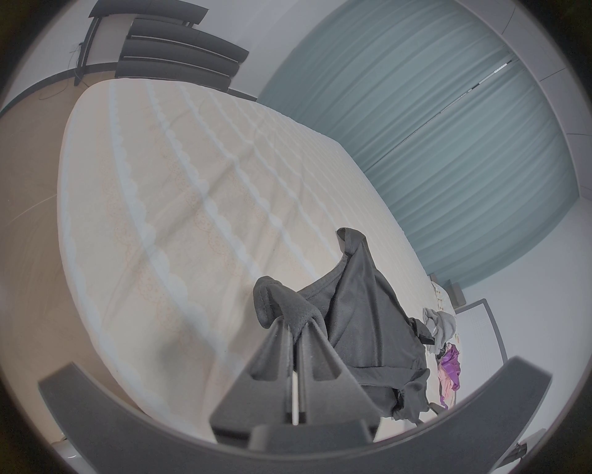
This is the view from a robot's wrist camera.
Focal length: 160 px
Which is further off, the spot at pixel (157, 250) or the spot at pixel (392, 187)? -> spot at pixel (392, 187)
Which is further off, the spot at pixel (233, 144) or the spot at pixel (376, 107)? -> spot at pixel (376, 107)
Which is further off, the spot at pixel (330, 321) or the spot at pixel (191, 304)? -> spot at pixel (330, 321)
